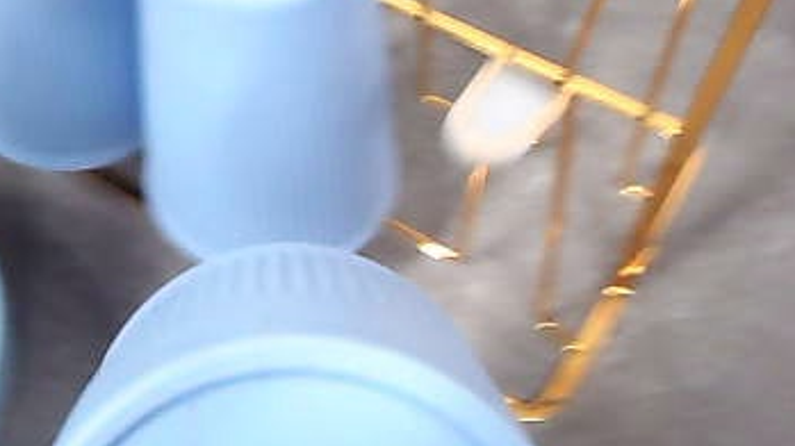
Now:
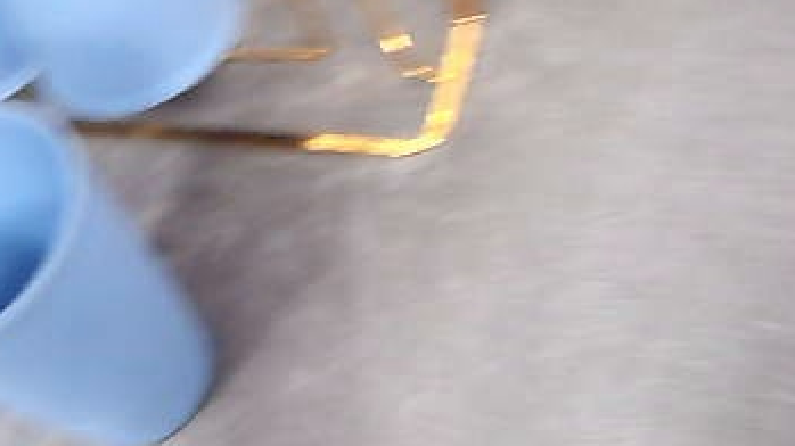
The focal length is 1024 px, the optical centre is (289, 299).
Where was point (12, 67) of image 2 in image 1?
[113, 141]
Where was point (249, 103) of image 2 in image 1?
hidden
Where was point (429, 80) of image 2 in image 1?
[560, 343]
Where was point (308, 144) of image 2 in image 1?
hidden
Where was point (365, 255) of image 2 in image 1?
out of view
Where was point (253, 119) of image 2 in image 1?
hidden
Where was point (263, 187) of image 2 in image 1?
hidden
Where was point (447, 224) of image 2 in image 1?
out of view
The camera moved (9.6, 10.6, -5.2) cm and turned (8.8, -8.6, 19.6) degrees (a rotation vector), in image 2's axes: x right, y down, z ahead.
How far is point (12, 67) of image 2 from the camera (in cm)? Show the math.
In image 1: (113, 141)
Lens distortion: small
Without the rotation = (113, 141) rotated by (-8.8, 8.6, -19.6) degrees = (251, 339)
Shift in y = 339 - 67 = 272 px
Pixels from centre = 339 - 299 = 40 px
Depth = (focal length · move down - pixels from centre · move ahead) / shift = (1024 · 10.6 - 40 · (-5.2)) / 272 = (10854.4 - (-208)) / 272 = 11062.4 / 272 = 40.7 cm
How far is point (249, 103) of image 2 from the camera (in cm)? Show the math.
In image 1: hidden, so can't triangulate
Depth by eye ≈ 40.9 cm
